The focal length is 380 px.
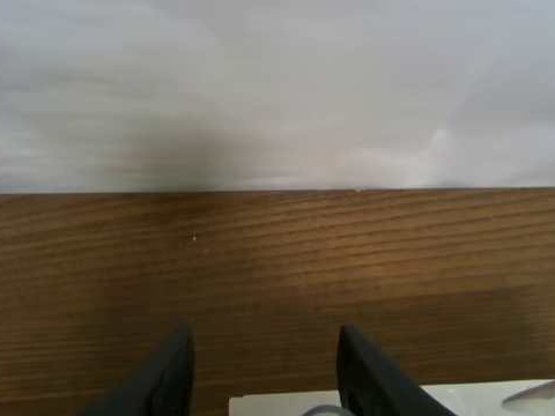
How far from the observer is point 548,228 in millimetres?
271

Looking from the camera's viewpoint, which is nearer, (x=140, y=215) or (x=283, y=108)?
(x=283, y=108)

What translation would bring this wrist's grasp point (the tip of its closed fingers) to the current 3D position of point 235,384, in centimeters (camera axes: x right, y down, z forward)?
(-1.9, 5.6, 9.8)

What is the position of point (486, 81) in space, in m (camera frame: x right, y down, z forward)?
(0.113, -0.069, 0.207)

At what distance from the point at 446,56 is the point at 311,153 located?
0.298 ft

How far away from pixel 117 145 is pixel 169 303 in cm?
10.1

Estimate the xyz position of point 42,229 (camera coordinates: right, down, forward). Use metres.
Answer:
(-0.152, 0.014, 0.235)

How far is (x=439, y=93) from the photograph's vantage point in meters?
0.210

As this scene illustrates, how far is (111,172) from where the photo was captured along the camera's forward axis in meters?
0.245

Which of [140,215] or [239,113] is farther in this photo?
[140,215]

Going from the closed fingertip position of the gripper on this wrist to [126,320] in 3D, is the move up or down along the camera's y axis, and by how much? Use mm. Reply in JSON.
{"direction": "down", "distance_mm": 28}

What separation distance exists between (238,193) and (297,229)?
49 millimetres

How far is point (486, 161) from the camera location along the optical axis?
26.2 centimetres

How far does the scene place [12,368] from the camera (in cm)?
18.8

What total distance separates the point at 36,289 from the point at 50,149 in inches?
3.31

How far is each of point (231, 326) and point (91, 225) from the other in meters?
0.114

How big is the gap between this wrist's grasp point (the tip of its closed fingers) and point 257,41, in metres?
0.140

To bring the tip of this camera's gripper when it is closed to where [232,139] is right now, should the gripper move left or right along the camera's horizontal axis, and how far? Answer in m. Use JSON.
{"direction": "left", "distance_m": 0.024}

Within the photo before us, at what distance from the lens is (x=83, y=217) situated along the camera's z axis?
0.243m

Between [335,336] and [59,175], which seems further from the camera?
[59,175]

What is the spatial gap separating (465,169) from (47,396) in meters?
0.289

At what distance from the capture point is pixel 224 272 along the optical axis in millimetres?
229

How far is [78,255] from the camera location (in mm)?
227

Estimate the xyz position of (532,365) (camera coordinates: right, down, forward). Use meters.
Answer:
(0.144, 0.089, 0.215)

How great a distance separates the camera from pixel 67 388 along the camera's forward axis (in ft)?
0.608
